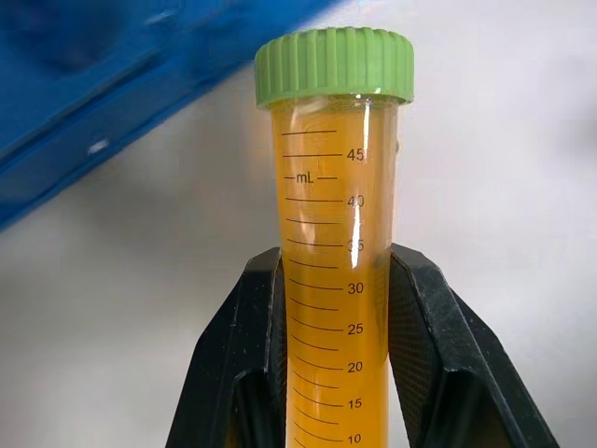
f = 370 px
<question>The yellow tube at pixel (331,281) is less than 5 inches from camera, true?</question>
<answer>yes</answer>
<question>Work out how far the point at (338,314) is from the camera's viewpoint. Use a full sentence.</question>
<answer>In this image, the depth of the point at (338,314) is roughly 3.2 inches.</answer>
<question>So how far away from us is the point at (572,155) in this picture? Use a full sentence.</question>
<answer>Looking through the camera, the point at (572,155) is about 5.5 inches away.</answer>
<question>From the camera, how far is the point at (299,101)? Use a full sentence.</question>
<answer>The estimated depth of the point at (299,101) from the camera is 3.0 inches.</answer>
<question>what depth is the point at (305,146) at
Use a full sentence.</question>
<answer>The point at (305,146) appears at a camera distance of 3.0 inches.</answer>
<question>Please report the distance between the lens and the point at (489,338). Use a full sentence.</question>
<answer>The distance between the lens and the point at (489,338) is 2.5 inches.</answer>
